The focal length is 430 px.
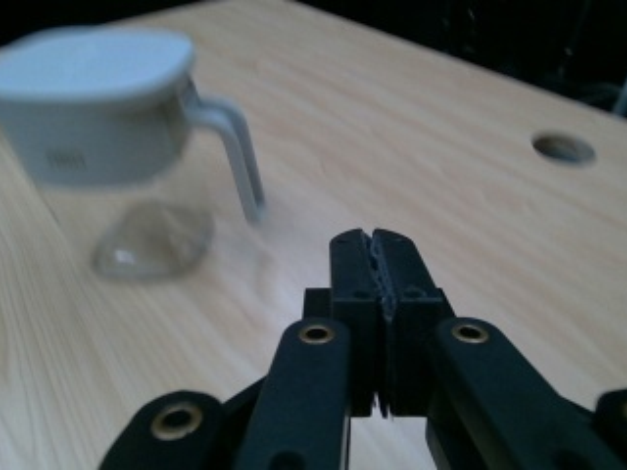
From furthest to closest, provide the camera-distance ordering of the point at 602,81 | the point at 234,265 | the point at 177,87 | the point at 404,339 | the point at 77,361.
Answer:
the point at 602,81, the point at 234,265, the point at 77,361, the point at 177,87, the point at 404,339

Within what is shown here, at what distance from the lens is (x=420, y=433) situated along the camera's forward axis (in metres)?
0.184

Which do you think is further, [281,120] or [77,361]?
[281,120]

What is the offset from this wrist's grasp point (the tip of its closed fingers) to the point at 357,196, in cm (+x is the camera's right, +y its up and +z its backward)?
(1.8, 3.4, -19.3)

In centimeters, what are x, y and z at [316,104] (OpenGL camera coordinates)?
(0.4, 12.4, -40.7)

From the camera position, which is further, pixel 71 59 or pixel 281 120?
pixel 281 120

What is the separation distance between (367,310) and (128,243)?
23.7 centimetres

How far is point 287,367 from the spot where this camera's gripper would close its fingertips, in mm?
54

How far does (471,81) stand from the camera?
0.435 m

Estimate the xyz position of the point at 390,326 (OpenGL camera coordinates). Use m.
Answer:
(0.014, -0.017, -0.077)

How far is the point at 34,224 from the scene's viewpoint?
0.295 m

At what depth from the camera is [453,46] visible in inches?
67.19

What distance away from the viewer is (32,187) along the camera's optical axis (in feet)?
1.071

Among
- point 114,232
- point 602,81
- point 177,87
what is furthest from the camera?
point 602,81

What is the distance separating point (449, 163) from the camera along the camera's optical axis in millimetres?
330

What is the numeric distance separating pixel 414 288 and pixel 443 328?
12mm

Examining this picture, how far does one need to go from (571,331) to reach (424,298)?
0.188m

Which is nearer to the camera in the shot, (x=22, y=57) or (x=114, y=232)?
(x=22, y=57)

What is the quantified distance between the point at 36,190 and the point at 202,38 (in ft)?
1.034

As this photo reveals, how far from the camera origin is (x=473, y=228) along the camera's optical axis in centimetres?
27.7

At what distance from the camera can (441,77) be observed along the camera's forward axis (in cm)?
44.2

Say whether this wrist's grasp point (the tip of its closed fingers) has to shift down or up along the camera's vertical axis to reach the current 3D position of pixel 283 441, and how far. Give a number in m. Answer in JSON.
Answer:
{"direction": "down", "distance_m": 0.018}

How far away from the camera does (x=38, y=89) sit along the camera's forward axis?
0.574 feet

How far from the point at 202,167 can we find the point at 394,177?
0.149 m

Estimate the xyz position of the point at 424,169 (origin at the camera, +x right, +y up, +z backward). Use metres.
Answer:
(0.086, 0.051, -0.325)

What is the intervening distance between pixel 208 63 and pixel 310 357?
484 mm

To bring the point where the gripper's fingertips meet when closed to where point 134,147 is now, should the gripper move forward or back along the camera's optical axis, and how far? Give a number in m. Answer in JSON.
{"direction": "forward", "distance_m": 0.079}
